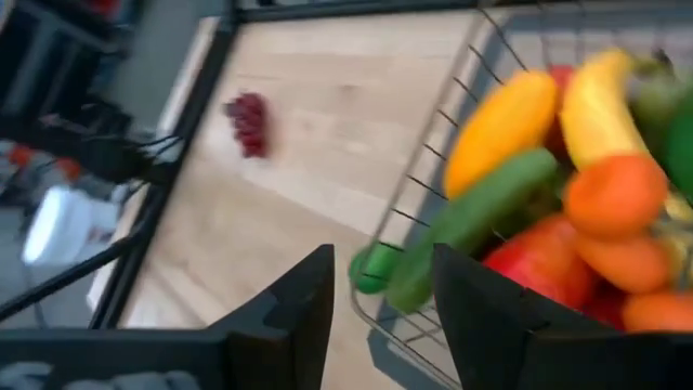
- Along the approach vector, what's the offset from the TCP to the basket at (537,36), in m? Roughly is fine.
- That'd be 0.30 m.
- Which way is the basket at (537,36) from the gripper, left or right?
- I'm going with right.
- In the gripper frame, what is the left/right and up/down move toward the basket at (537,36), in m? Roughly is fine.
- Move 0.19 m right and 0.09 m up.
